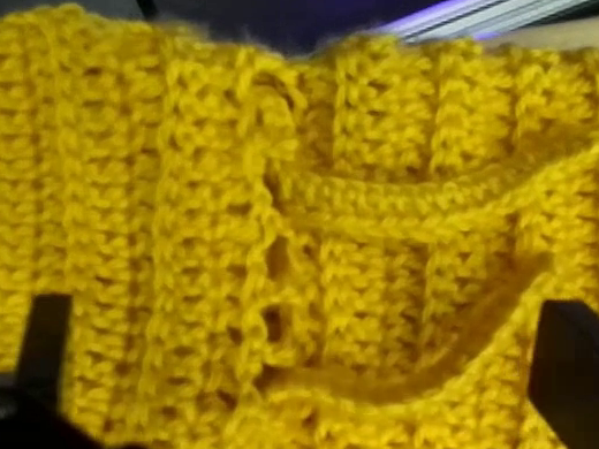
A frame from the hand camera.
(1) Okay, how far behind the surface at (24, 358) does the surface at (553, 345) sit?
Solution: About 1.6in.
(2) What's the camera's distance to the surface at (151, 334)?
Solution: About 7.9in.
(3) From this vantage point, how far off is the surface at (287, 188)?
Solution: About 8.4in.
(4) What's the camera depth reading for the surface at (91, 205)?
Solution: About 8.0in.
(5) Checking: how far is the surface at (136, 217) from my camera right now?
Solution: About 8.1in.
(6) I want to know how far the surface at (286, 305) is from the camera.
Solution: About 8.4in.
